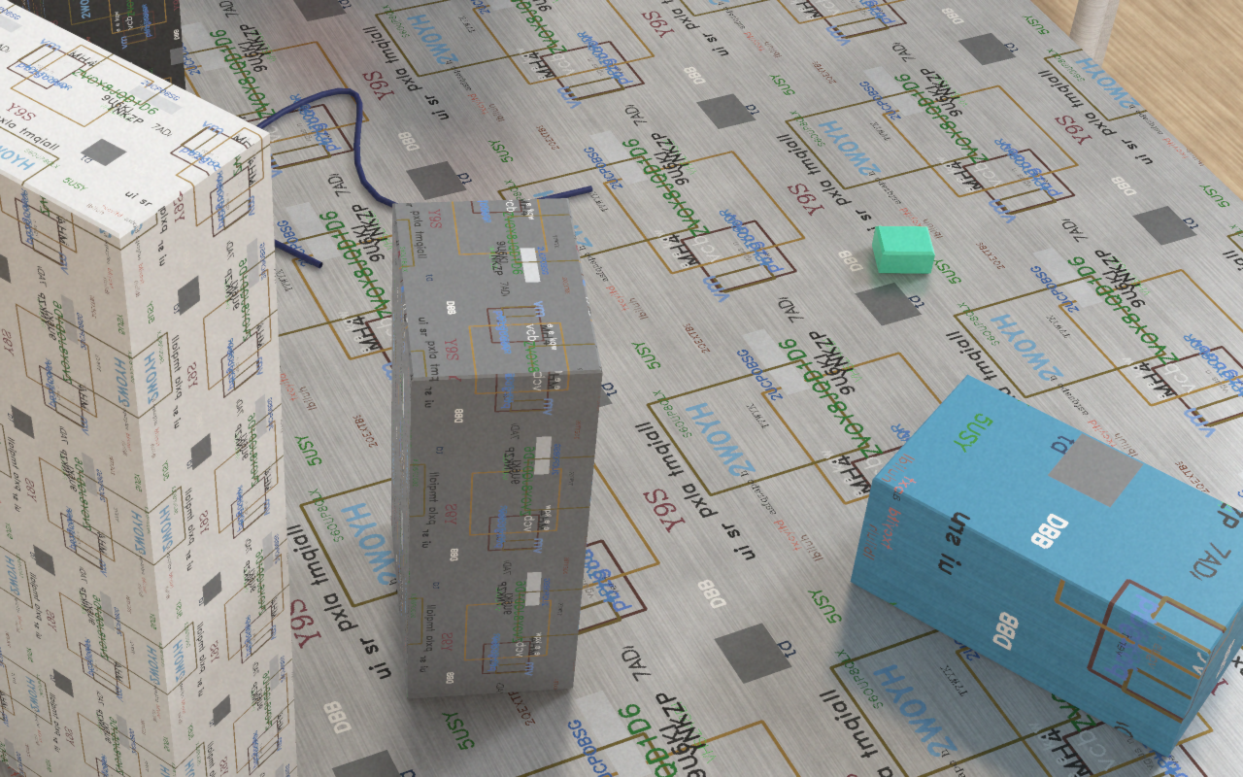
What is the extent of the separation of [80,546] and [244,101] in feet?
1.50

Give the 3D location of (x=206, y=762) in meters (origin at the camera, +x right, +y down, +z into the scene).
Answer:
(-0.135, 0.122, 0.718)

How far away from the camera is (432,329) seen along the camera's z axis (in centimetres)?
72.0

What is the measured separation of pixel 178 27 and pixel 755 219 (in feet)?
0.93

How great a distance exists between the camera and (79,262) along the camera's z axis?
56.9cm

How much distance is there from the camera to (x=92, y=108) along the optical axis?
589 mm

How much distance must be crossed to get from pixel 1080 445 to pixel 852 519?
0.10m

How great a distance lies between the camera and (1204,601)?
79.7cm

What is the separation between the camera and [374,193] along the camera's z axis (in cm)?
102.2

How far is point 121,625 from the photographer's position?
0.67 metres

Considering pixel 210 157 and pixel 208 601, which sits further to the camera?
pixel 208 601

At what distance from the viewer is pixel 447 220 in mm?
761

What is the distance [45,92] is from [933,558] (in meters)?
0.39

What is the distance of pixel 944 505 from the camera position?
32.40 inches

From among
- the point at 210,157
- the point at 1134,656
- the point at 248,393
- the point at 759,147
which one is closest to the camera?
the point at 210,157

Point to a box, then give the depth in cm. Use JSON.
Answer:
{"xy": [490, 443], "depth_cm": 72.7}

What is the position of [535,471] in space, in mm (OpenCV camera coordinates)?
(-29, 28, 739)

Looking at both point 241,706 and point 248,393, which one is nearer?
point 248,393
